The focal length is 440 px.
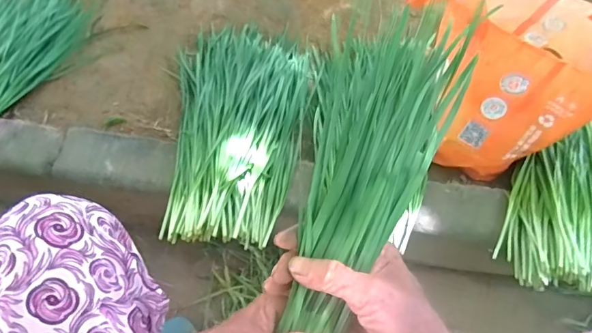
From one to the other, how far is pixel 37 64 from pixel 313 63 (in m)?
0.499

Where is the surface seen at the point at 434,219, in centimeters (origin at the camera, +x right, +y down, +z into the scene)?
(21.0, 8.0, 67.0)

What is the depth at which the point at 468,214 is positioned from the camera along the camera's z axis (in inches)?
26.19

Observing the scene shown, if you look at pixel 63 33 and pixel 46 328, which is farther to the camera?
pixel 63 33

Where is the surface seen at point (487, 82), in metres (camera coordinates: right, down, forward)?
(0.262, -0.115, 0.607)

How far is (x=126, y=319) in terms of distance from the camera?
36.3 centimetres

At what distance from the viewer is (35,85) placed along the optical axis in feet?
2.567

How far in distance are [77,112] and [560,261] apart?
79.6 centimetres

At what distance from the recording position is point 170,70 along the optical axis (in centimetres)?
81.6

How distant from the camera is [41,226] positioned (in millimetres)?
340

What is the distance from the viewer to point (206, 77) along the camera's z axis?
2.446 ft

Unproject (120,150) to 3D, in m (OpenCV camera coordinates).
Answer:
(-0.284, -0.026, 0.714)

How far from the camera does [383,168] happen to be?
0.308 m

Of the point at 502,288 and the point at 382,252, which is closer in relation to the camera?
the point at 382,252

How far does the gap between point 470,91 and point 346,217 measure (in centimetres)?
40.4

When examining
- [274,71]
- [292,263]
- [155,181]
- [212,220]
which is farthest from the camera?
[274,71]

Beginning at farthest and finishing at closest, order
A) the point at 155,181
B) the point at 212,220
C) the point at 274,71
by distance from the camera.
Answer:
1. the point at 274,71
2. the point at 155,181
3. the point at 212,220

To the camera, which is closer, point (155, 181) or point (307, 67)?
point (155, 181)

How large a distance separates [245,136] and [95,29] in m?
0.425

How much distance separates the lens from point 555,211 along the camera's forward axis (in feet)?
2.057

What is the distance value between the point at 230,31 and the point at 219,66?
0.450ft

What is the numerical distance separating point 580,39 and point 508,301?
43.0cm

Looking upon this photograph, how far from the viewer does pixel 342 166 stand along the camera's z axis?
31.3 centimetres
